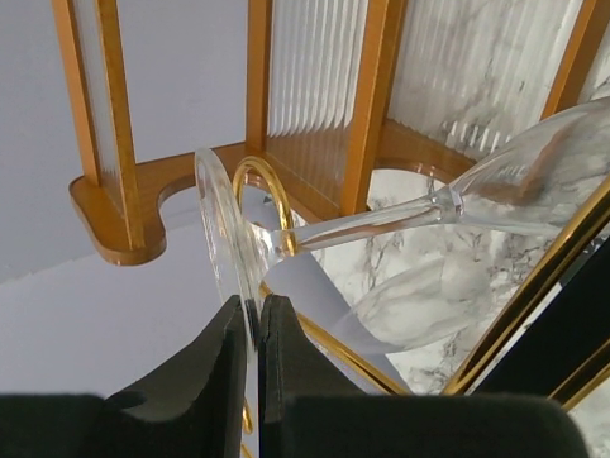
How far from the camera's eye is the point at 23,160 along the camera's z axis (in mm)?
511

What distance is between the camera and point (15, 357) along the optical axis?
54.8 cm

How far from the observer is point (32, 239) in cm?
58.9

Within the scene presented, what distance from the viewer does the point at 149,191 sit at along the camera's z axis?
1.125 feet

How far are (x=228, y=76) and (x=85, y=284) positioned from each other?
0.32 metres

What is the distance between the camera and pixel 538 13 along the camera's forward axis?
0.36 metres

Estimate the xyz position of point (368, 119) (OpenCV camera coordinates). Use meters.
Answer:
(0.037, -0.064, 0.293)

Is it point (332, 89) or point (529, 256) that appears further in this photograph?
point (529, 256)

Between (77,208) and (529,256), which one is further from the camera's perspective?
(529,256)

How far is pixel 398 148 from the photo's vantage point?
1.453 feet

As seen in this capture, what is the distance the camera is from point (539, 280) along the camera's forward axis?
98mm

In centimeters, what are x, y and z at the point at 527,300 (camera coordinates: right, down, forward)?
(4.4, 1.4, 10.0)

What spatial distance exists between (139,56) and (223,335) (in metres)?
0.47

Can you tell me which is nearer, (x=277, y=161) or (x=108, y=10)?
(x=108, y=10)

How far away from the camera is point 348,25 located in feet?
0.98

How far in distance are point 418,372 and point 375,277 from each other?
0.390 feet

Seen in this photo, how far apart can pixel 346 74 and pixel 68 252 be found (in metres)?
0.49
